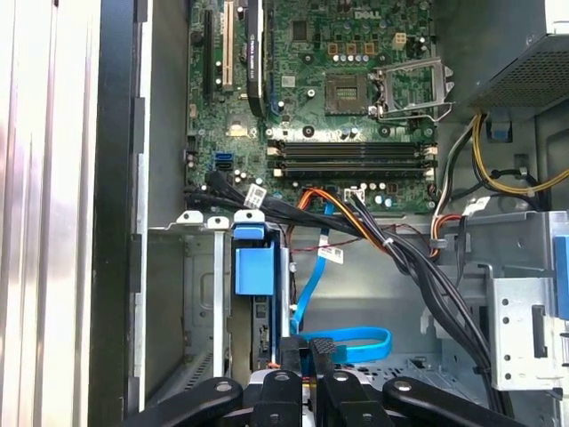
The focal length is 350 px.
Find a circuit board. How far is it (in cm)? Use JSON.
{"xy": [315, 135], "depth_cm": 34.9}
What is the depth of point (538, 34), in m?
0.214
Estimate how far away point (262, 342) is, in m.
0.203
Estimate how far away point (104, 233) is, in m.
0.185
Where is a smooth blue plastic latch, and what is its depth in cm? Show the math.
Position in the image: (560, 240)
Opposite edges: (561, 236), (561, 318)
Size in pixels = 318 − 236 = 82 px
Real size ≈ 4.4 cm
Distance from the camera = focal length × real size ÷ size in pixels = 350 × 4.4 ÷ 82 = 18.8 cm
